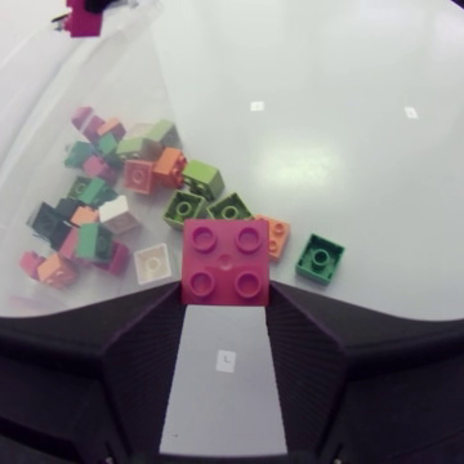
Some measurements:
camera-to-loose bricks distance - 23 centimetres
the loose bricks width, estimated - 3 centimetres
